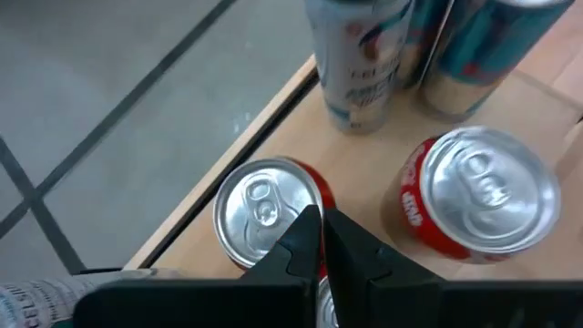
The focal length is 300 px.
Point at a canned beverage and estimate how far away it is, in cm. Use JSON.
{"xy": [495, 28], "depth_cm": 15.3}
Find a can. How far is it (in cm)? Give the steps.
Pixel: (480, 191)
Endpoints: (437, 250), (518, 142)
Size in the image = √((518 − 437)² + (250 − 142)²) = 135 px
Real size ≈ 5.8 cm
Depth = focal length × real size ÷ size in the image = 300 × 5.8 ÷ 135 = 12.9 cm
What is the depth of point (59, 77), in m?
1.56
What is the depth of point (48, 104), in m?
1.53
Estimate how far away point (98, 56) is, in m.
1.55
